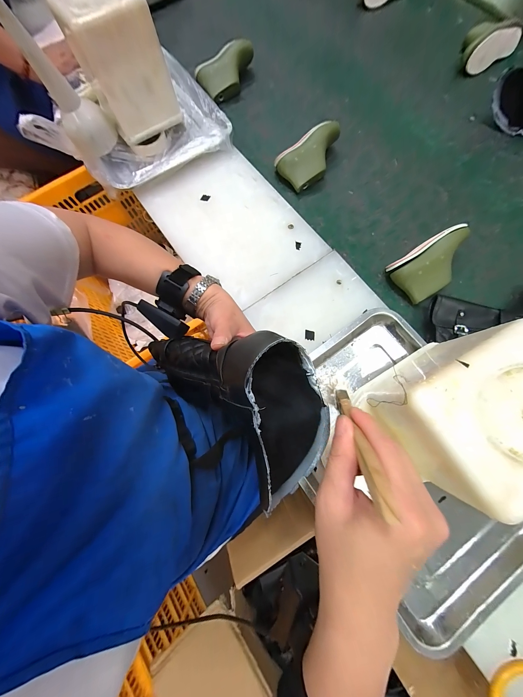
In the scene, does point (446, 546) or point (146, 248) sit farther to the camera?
point (446, 546)

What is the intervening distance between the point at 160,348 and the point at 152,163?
1.449 ft

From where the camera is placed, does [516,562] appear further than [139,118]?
No

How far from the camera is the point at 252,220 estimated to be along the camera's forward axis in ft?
1.524

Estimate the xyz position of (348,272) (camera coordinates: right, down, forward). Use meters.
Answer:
(0.162, -0.143, 0.434)

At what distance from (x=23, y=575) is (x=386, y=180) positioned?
29.72 inches

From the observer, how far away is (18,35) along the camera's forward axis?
0.342 metres

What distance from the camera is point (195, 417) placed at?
1.094ft

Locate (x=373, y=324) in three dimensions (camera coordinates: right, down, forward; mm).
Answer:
(191, -41, 399)

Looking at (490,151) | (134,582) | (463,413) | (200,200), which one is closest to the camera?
(134,582)

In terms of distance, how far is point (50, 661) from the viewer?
10.6 cm

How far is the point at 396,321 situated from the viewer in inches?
15.21

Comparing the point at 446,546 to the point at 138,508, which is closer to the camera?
the point at 138,508

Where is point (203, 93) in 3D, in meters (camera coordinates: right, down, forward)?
(-0.133, -0.579, 0.528)

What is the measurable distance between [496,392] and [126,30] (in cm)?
72.4

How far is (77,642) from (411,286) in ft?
1.848

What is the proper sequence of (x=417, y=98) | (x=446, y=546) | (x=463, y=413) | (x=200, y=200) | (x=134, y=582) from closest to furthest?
1. (x=134, y=582)
2. (x=463, y=413)
3. (x=446, y=546)
4. (x=200, y=200)
5. (x=417, y=98)

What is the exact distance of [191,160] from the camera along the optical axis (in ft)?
1.579

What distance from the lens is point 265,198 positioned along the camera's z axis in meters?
0.483

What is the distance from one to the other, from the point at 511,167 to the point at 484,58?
316mm

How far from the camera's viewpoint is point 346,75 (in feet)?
1.902

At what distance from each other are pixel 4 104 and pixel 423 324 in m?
1.053

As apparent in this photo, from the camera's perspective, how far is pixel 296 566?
0.680ft
